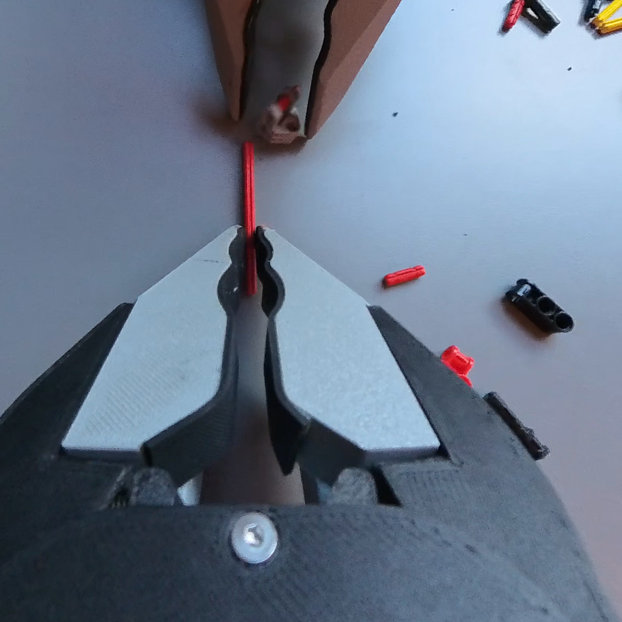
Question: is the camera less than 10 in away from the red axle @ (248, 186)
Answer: Yes

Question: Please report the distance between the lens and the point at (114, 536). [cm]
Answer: 5.0 cm

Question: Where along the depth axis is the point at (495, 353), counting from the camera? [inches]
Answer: 6.4 in

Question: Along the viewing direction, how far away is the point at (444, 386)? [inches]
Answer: 3.3 in

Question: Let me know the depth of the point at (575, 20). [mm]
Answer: 193 mm

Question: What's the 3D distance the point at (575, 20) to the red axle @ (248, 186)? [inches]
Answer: 7.0 in

